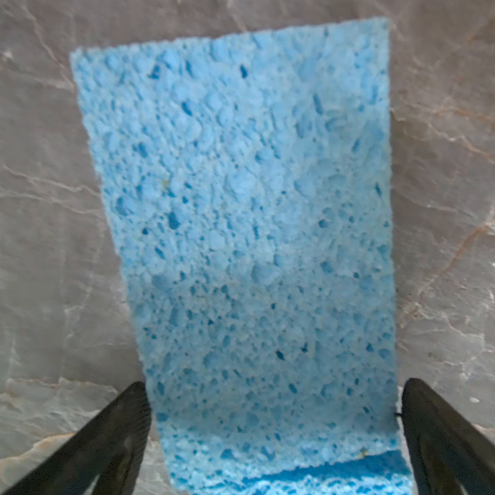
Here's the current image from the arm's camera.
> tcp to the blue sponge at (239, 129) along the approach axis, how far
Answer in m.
Counting only the direction the gripper points, the blue sponge at (239, 129) is ahead of the jaw tips by 0.015 m.
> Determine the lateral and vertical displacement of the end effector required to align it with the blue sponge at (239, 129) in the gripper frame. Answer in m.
To center the blue sponge at (239, 129) on the tool axis, the gripper moves 0.010 m left and 0.079 m up.
